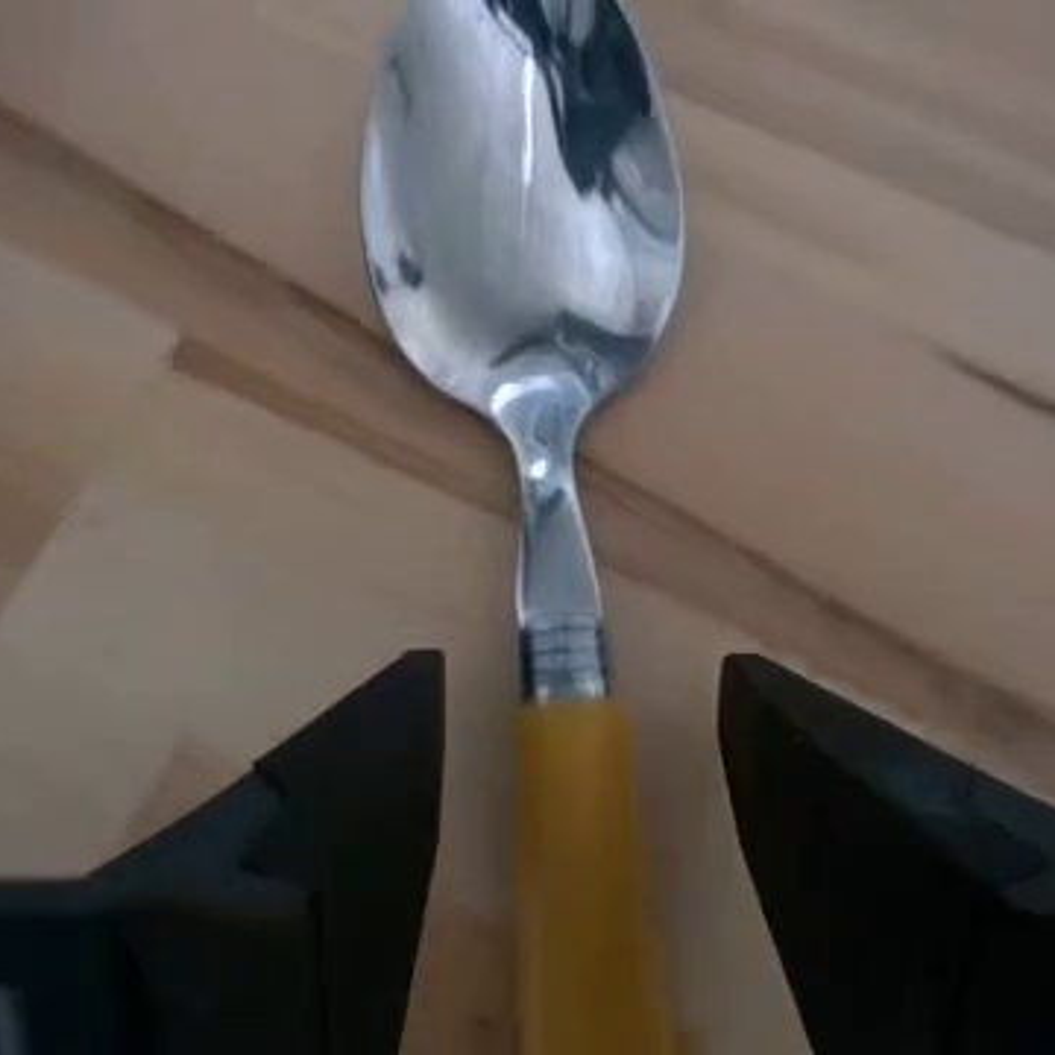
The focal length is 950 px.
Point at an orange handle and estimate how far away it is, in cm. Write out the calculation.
Pixel: (596, 1012)
Edges: (520, 885), (643, 877)
Size in the image = √((643 - 520)² + (885 - 877)²) = 123 px
Physical size ≈ 1.4 cm
Depth = focal length · physical size / size in the image = 950 · 1.4 / 123 = 10.8 cm
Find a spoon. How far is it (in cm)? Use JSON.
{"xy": [523, 200], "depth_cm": 12.4}
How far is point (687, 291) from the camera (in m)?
0.131
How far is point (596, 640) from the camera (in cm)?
11.5
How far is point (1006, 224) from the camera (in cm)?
13.4
